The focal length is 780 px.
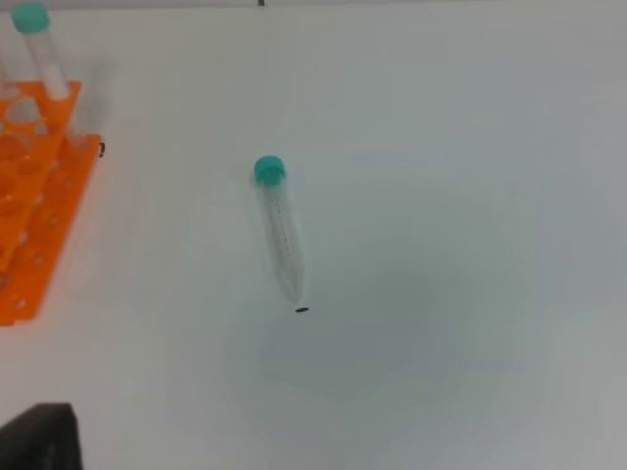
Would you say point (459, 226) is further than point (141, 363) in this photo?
Yes

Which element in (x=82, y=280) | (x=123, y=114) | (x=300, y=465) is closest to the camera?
(x=300, y=465)

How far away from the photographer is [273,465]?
0.402 metres

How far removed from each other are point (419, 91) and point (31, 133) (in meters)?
0.288

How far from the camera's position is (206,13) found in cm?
70.7

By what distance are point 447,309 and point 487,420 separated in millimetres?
77

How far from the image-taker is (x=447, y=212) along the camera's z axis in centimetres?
52.4

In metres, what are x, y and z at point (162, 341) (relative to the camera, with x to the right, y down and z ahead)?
(-0.088, 0.063, 0.460)

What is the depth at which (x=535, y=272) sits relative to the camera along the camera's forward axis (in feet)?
1.589

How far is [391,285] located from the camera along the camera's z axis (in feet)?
1.583

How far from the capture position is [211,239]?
51.5cm

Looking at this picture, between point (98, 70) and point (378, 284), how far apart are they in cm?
31.7

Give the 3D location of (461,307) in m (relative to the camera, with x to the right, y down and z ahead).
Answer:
(0.090, 0.044, 0.468)

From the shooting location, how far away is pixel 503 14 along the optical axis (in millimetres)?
691

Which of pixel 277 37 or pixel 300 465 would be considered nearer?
pixel 300 465

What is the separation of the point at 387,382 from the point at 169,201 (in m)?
0.207

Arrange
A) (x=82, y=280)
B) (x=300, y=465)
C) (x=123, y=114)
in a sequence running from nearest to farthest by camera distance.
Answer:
1. (x=300, y=465)
2. (x=82, y=280)
3. (x=123, y=114)

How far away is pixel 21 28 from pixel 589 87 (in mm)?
415

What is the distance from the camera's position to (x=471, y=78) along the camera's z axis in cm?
62.8

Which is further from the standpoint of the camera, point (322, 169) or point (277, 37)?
point (277, 37)

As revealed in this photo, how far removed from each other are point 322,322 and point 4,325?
7.40 inches

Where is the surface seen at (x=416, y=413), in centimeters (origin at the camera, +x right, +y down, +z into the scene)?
(5.6, 9.7, 41.9)

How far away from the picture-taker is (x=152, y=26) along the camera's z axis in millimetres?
694
